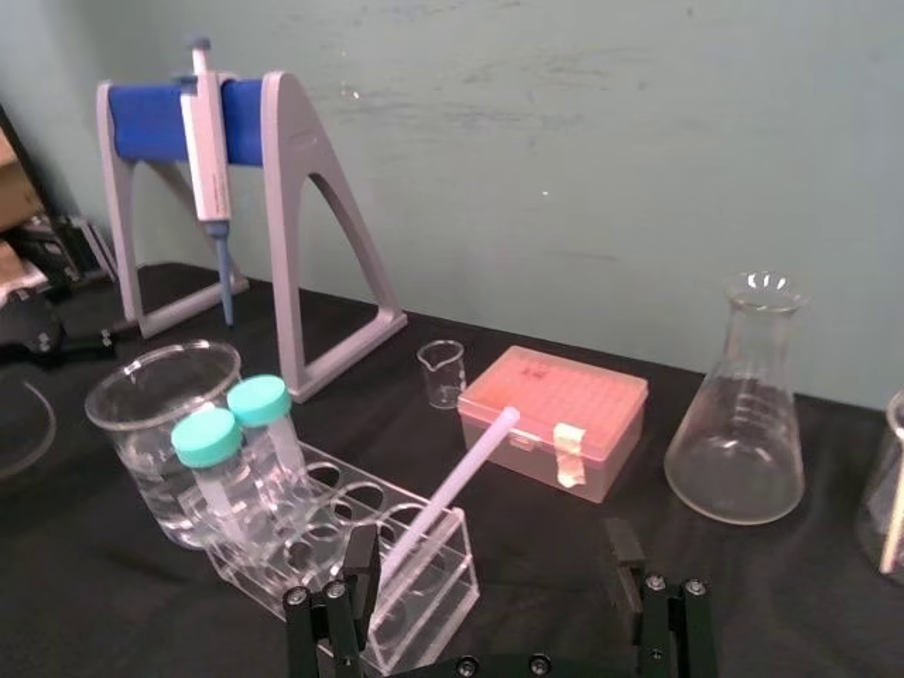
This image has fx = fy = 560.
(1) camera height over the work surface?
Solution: It's 30.1 centimetres up.
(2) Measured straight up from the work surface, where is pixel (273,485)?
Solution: Its height is 6.8 centimetres.
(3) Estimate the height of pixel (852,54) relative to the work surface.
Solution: It's 21.5 centimetres up.
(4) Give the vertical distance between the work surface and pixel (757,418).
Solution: Its height is 7.2 centimetres.
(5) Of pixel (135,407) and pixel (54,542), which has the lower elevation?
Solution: Pixel (54,542) is lower.
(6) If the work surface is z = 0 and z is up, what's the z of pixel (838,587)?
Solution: It's 0.0 centimetres up.
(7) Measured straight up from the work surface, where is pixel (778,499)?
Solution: It's 1.7 centimetres up.
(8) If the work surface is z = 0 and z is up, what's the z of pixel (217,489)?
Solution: It's 8.9 centimetres up.
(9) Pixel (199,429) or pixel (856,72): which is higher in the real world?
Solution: Pixel (856,72) is higher.
